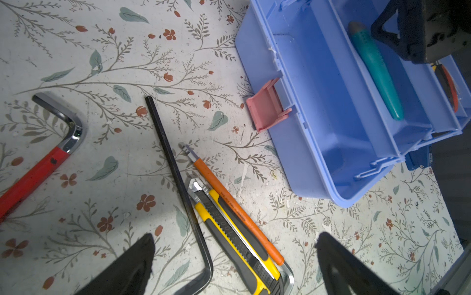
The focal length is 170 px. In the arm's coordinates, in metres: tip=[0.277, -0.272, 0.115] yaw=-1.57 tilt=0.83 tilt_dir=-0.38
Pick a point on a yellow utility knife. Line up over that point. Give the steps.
Yellow utility knife: at (229, 230)
Spot straight below the gripper: (200, 223)
Error right in the image ≈ 0.033 m
Error up in the image ≈ -0.008 m
Image right, in the arm's axes = (cos(yaw), sin(yaw)) = (cos(-1.57), sin(-1.57)) = (0.001, -1.000)
Image up, in the arm's axes = (-sin(yaw), cos(yaw)) = (1.000, 0.001)
Move = error right × image right + error up × image up = 0.033 × (0.001, -1.000) + (-0.008) × (1.000, 0.001) = (-0.008, -0.033) m
Goal = tip + move = (0.277, -0.272) + (-0.008, -0.033) = (0.269, -0.305) m
Distance to move = √((-0.008)² + (-0.033)²) = 0.034 m
Lined up before the move (within 0.02 m)? 0.034 ≥ 0.02, so no
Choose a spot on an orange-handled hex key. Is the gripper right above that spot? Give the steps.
Orange-handled hex key: at (237, 212)
Spot straight below the gripper: (200, 223)
Error right in the image ≈ 0.043 m
Error up in the image ≈ 0.010 m
Image right, in the arm's axes = (cos(yaw), sin(yaw)) = (cos(-1.57), sin(-1.57)) = (0.001, -1.000)
Image up, in the arm's axes = (-sin(yaw), cos(yaw)) = (1.000, 0.001)
Move = error right × image right + error up × image up = 0.043 × (0.001, -1.000) + 0.010 × (1.000, 0.001) = (0.010, -0.043) m
Goal = tip + move = (0.277, -0.272) + (0.010, -0.043) = (0.287, -0.315) m
Distance to move = √(0.010² + (-0.043)²) = 0.044 m
Lined up (within 0.02 m)? 0.044 ≥ 0.02, so no
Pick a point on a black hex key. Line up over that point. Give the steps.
Black hex key: at (173, 166)
Spot straight below the gripper: (200, 223)
Error right in the image ≈ -0.033 m
Error up in the image ≈ 0.055 m
Image right, in the arm's axes = (cos(yaw), sin(yaw)) = (cos(-1.57), sin(-1.57)) = (0.001, -1.000)
Image up, in the arm's axes = (-sin(yaw), cos(yaw)) = (1.000, 0.001)
Move = error right × image right + error up × image up = -0.033 × (0.001, -1.000) + 0.055 × (1.000, 0.001) = (0.055, 0.033) m
Goal = tip + move = (0.277, -0.272) + (0.055, 0.033) = (0.332, -0.239) m
Distance to move = √(0.055² + 0.033²) = 0.064 m
Lined up before the move (within 0.02 m)? 0.064 ≥ 0.02, so no
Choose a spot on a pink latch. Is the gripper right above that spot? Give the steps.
Pink latch: at (266, 108)
Spot straight below the gripper: (200, 223)
Error right in the image ≈ 0.075 m
Error up in the image ≈ 0.131 m
Image right, in the arm's axes = (cos(yaw), sin(yaw)) = (cos(-1.57), sin(-1.57)) = (0.001, -1.000)
Image up, in the arm's axes = (-sin(yaw), cos(yaw)) = (1.000, 0.001)
Move = error right × image right + error up × image up = 0.075 × (0.001, -1.000) + 0.131 × (1.000, 0.001) = (0.131, -0.075) m
Goal = tip + move = (0.277, -0.272) + (0.131, -0.075) = (0.408, -0.347) m
Distance to move = √(0.131² + (-0.075)²) = 0.151 m
Lined up (within 0.02 m)? 0.151 ≥ 0.02, so no
